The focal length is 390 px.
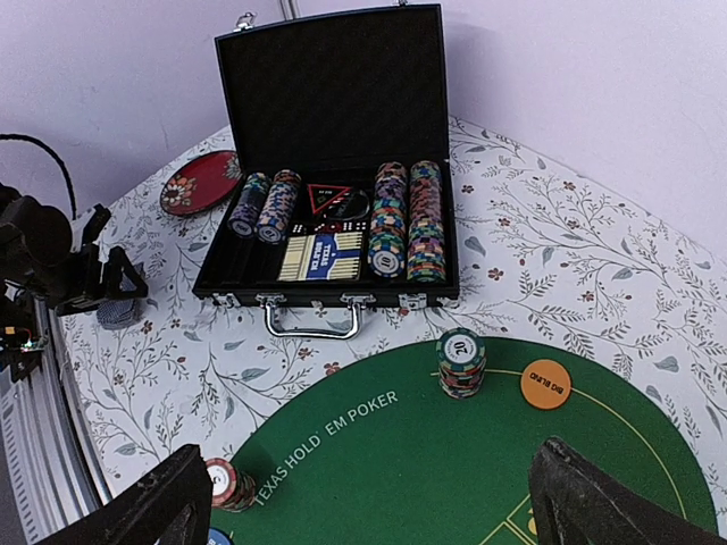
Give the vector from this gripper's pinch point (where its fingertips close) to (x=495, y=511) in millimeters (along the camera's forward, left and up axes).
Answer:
(168, -105, -144)

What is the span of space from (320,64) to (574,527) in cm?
50.7

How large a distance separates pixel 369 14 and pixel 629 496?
1.631ft

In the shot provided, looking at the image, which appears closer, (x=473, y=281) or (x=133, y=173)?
(x=473, y=281)

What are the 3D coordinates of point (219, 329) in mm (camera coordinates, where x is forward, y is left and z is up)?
(417, 166, -68)

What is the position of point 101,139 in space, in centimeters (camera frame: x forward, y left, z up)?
(60.3, 51.2, 25.4)

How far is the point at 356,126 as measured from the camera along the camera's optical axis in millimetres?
484

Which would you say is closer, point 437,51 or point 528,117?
point 437,51

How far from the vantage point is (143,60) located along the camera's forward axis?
0.58m

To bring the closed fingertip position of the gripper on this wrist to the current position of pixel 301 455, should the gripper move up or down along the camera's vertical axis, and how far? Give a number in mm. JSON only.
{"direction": "down", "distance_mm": 114}

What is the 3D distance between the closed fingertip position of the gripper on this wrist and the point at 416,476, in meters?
0.23

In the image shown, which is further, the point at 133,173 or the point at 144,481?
the point at 133,173

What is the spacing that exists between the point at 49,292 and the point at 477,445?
466 mm

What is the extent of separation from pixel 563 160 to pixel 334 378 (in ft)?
1.42

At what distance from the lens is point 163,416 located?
0.36 metres

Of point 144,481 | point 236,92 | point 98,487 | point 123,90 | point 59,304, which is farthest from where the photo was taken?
point 123,90

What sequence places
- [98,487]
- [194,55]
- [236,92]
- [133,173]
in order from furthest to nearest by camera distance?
[133,173], [194,55], [236,92], [98,487]

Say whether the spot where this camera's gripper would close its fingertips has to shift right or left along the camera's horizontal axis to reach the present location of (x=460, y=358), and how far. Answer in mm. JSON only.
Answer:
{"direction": "right", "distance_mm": 75}

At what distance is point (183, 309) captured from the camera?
44.5cm

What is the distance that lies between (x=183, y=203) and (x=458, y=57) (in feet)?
1.60

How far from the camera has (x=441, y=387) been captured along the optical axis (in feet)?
1.11

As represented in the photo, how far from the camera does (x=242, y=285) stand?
0.40 metres

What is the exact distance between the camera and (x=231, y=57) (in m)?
0.45

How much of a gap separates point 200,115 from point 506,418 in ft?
2.56

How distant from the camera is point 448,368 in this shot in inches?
11.70

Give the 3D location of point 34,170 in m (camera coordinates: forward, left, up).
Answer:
(0.530, 0.625, 0.188)

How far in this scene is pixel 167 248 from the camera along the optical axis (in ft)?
1.71
